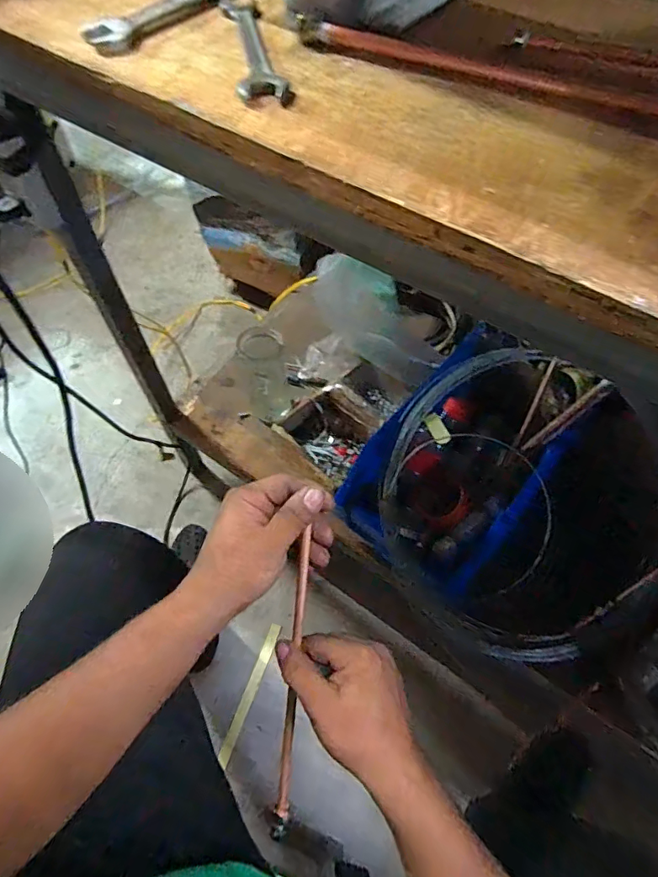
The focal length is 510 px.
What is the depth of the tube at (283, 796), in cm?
41.9
